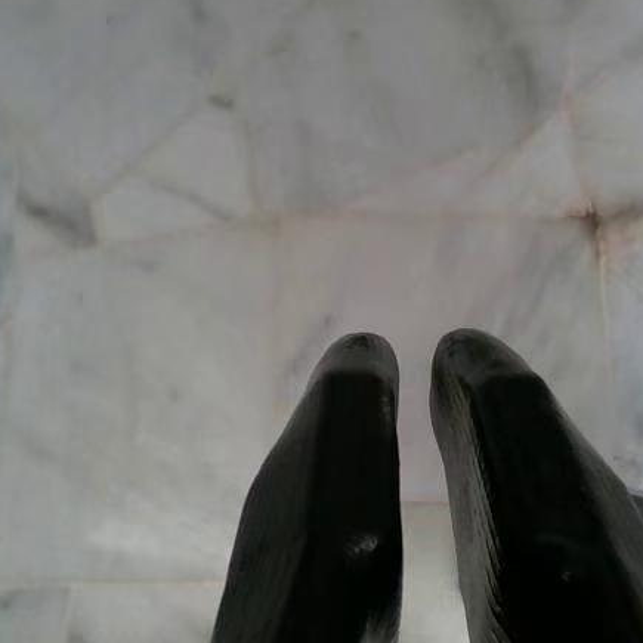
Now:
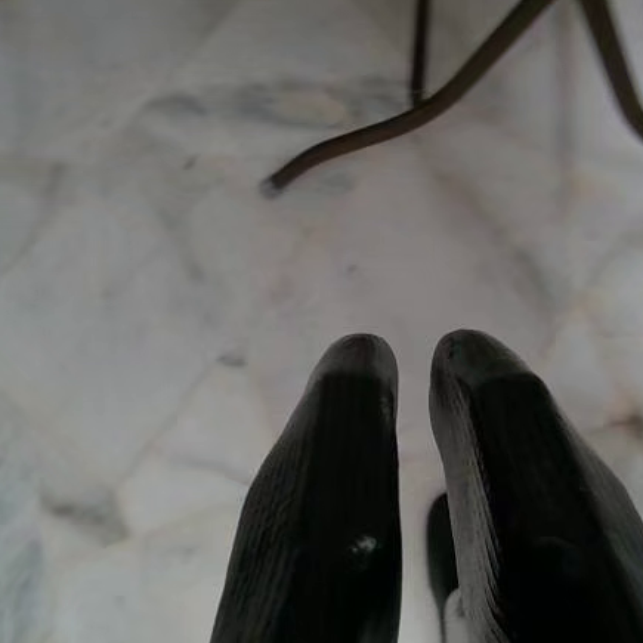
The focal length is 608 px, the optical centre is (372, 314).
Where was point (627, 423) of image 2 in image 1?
[583, 218]
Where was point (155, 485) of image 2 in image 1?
[129, 202]
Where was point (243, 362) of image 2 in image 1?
[233, 105]
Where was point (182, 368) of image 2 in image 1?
[172, 102]
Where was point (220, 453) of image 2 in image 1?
[196, 182]
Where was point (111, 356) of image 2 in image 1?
[104, 82]
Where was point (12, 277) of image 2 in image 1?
out of view
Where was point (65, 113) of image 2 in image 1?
out of view
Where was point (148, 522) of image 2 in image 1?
[117, 233]
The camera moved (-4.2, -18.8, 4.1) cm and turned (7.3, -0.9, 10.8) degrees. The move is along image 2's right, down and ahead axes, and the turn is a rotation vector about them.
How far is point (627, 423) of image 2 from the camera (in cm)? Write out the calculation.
In image 1: (583, 218)
Lens distortion: small
With the camera's turn undone = (583, 218) rotated by (-7.3, 0.9, -10.8) degrees = (576, 257)
Parallax in y = 257 - 423 = -166 px
Pixels from centre = 257 - 314 = -57 px
Depth = (focal length * move down - pixels from centre * move ahead) / parallax = (608 * (-18.8) - (-57) * 4.1) / (-166) = (-11430.4 - (-233.7)) / (-166) = -11196.7 / (-166) = 67.5 cm
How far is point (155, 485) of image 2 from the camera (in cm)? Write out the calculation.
In image 1: (129, 202)
Lens distortion: small
With the camera's turn undone = (129, 202) rotated by (-7.3, 0.9, -10.8) degrees = (133, 326)
Parallax in y = 326 - 485 = -159 px
Pixels from centre = 326 - 314 = 12 px
Depth = (focal length * move down - pixels from centre * move ahead) / parallax = (608 * (-18.8) - 12 * 4.1) / (-159) = (-11430.4 - 49.2) / (-159) = -11479.6 / (-159) = 72.2 cm
